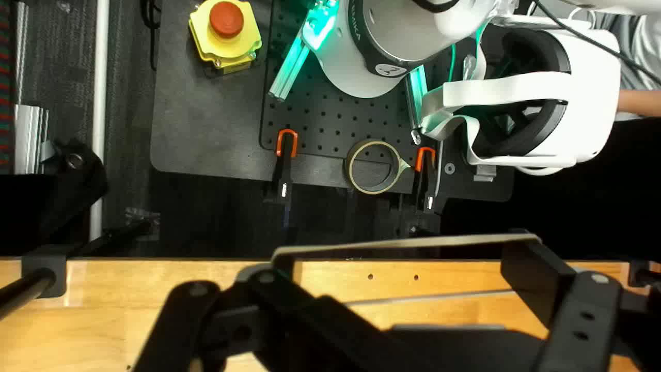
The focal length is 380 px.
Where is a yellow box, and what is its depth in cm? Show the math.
Pixel: (216, 46)
Edges: (195, 44), (257, 24)
Size in the image = √((257 − 195)² + (44 − 24)²) = 65 px
Real size ≈ 8.1 cm
Depth = focal length × real size ÷ size in the image = 380 × 8.1 ÷ 65 = 47.4 cm
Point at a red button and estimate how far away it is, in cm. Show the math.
Pixel: (226, 20)
Edges: (209, 20), (244, 20)
Size in the image = 244 − 209 = 35 px
Real size ≈ 4.1 cm
Depth = focal length × real size ÷ size in the image = 380 × 4.1 ÷ 35 = 44.5 cm
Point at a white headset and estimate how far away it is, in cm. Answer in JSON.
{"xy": [593, 109], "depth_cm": 44.8}
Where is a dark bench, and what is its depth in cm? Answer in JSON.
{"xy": [206, 128], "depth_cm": 52.4}
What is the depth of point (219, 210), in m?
1.326
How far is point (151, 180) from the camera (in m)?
1.257
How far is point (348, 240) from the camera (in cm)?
145.7
